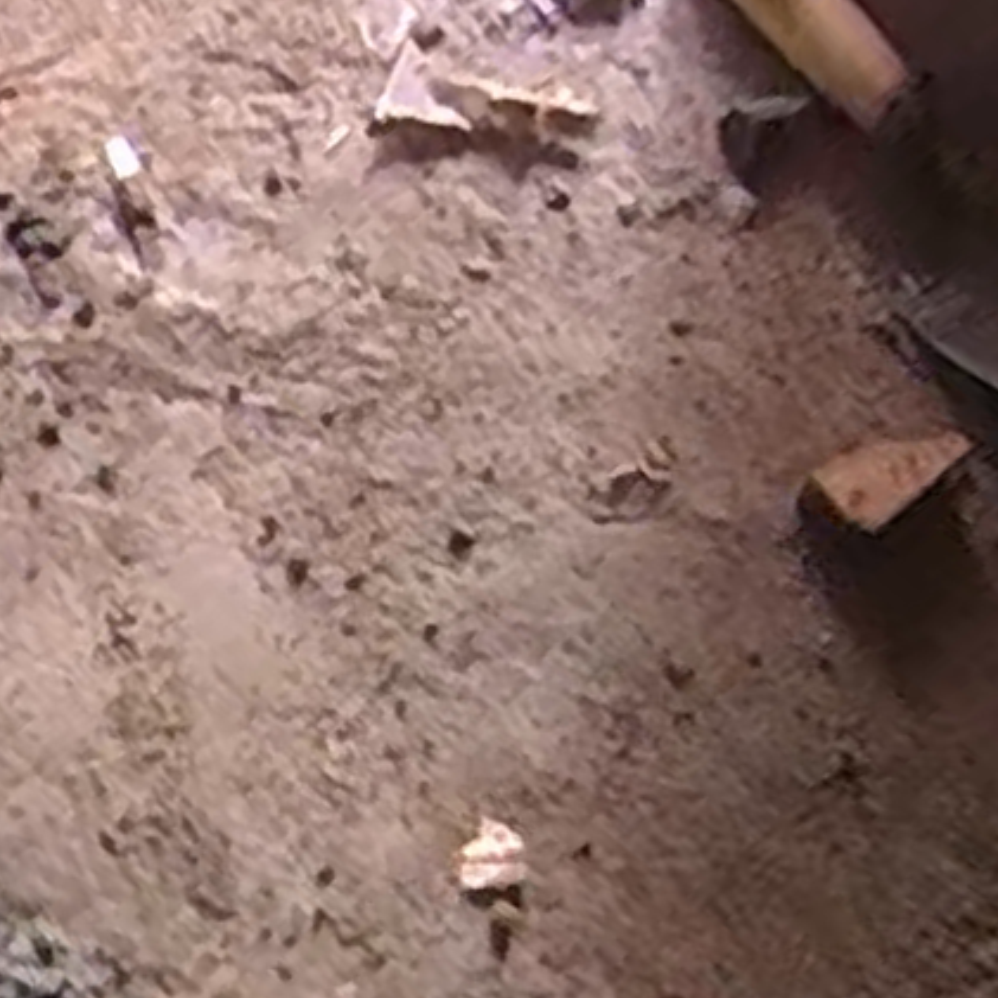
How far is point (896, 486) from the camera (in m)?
0.606
